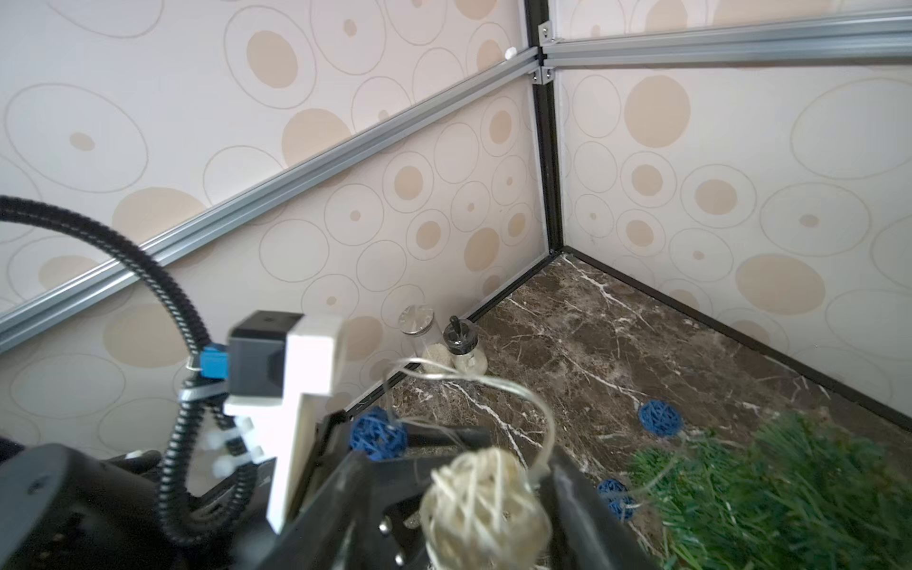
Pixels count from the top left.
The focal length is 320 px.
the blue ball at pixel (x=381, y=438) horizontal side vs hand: left
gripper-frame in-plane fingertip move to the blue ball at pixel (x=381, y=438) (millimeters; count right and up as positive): [-41, -60]
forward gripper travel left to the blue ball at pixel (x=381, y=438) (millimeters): 58
